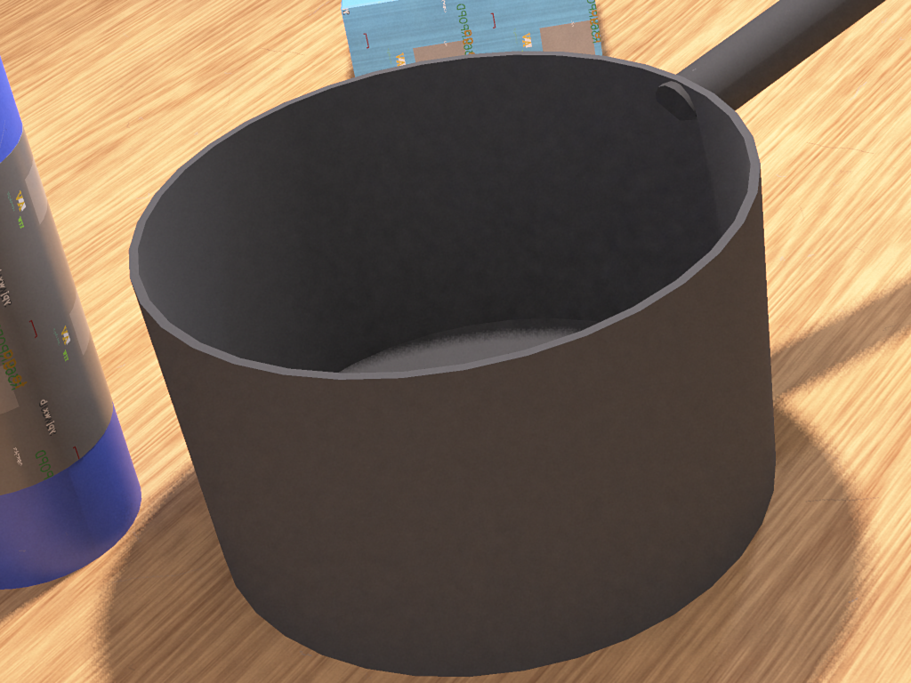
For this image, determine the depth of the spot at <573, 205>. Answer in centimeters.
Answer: Looking through the camera, the spot at <573, 205> is about 69.0 cm away.
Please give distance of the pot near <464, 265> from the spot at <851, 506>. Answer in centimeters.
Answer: The direct distance between the pot near <464, 265> and the spot at <851, 506> works out to 18.3 cm.
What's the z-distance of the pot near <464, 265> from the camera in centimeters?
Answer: The camera is separated from the pot near <464, 265> by 71.4 cm.
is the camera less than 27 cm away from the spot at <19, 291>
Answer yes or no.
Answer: no
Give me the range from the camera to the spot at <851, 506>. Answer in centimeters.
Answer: The spot at <851, 506> is at a depth of 60.9 cm.
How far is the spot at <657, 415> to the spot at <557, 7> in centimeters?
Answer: Between the spot at <657, 415> and the spot at <557, 7>, the distance is 36.7 cm.
